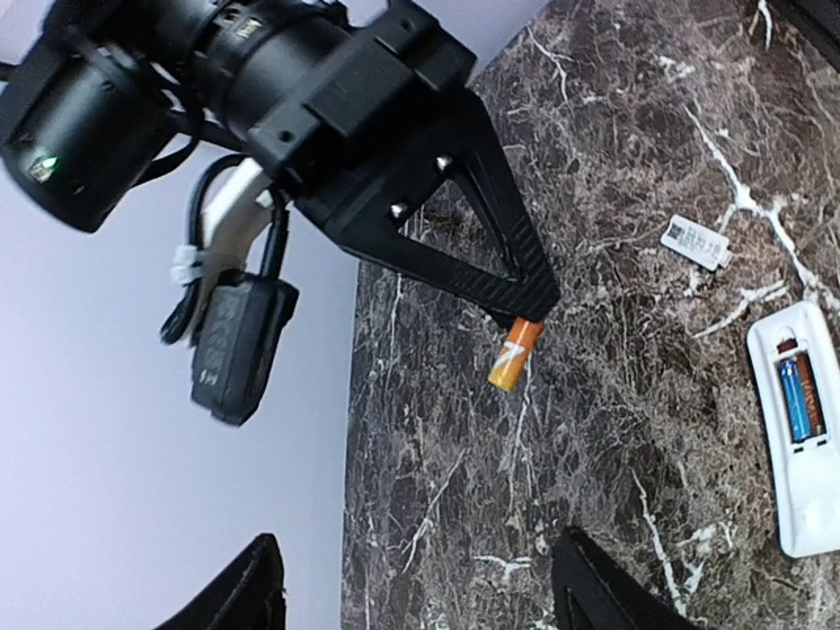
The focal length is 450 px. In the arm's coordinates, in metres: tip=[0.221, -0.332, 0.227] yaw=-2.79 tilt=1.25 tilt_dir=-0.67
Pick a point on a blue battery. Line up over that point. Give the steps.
Blue battery: at (789, 370)
Spot straight below the gripper: (742, 509)
Gap right in the image ≈ 0.052 m
Gap up in the image ≈ 0.062 m
Image right, in the arm's axes = (cos(yaw), sin(yaw)) = (cos(-2.79), sin(-2.79)) = (-0.939, -0.344)
Image up, in the arm's axes = (-sin(yaw), cos(yaw)) = (0.344, -0.939)
Move = gap right * image right + gap up * image up = 0.052 * (-0.939, -0.344) + 0.062 * (0.344, -0.939) = (-0.027, -0.076) m
Goal = tip + move = (0.221, -0.332) + (-0.027, -0.076) = (0.194, -0.408) m
Distance to move = sqrt((-0.027)^2 + (-0.076)^2) = 0.081 m
Lined up to begin with (within 0.02 m)? 0.081 >= 0.02, so no
